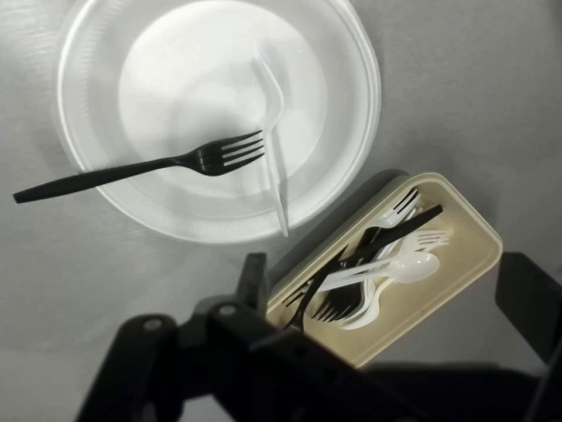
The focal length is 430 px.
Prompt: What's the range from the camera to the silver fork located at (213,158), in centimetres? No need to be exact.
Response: Around 33cm.

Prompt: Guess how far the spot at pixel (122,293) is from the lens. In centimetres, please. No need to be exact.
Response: Around 41cm.

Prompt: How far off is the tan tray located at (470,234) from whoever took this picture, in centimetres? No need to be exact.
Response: Around 41cm.

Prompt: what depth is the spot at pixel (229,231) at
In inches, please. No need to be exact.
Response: Around 15in.

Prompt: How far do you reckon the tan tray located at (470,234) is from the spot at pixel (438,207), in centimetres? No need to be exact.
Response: Around 5cm.

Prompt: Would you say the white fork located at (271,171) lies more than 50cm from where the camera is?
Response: No.

